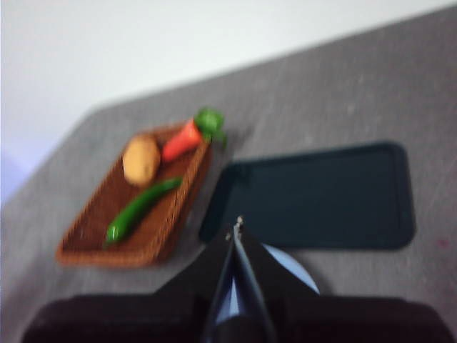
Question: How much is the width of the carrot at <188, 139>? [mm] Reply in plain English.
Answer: Width-wise, the carrot at <188, 139> comes in at 33mm.

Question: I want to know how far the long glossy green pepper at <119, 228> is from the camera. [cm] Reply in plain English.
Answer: In this image, the depth of the long glossy green pepper at <119, 228> is roughly 48.5cm.

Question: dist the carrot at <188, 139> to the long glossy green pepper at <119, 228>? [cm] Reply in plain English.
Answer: The straight-line distance between the carrot at <188, 139> and the long glossy green pepper at <119, 228> is 17.6cm.

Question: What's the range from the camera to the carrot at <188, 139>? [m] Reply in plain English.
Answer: The distance between the lens and the carrot at <188, 139> is 0.536m.

